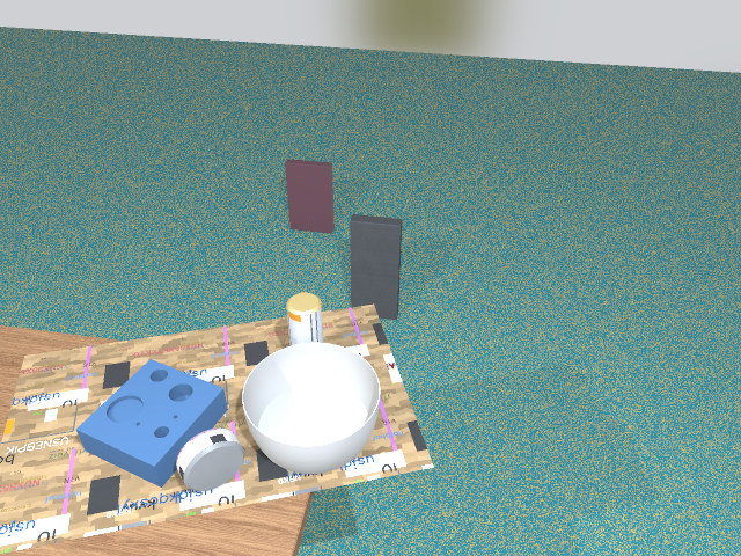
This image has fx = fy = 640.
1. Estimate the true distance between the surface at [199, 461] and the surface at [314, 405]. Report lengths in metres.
0.214
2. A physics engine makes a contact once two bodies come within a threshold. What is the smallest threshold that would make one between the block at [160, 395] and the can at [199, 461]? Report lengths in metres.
0.022
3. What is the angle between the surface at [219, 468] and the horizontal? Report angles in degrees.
90
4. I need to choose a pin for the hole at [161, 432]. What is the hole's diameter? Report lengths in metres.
0.020
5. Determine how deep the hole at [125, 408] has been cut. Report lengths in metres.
0.008
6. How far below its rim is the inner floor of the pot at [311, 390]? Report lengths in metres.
0.077
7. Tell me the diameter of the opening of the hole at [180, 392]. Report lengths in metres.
0.034
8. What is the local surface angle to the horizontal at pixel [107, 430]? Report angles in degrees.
0
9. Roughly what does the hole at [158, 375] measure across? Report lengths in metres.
0.026
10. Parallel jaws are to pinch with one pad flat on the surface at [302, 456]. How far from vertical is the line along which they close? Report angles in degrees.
85
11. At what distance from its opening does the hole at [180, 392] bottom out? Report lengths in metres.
0.025
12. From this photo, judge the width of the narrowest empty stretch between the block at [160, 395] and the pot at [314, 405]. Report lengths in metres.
0.042
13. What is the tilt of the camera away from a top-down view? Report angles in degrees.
52
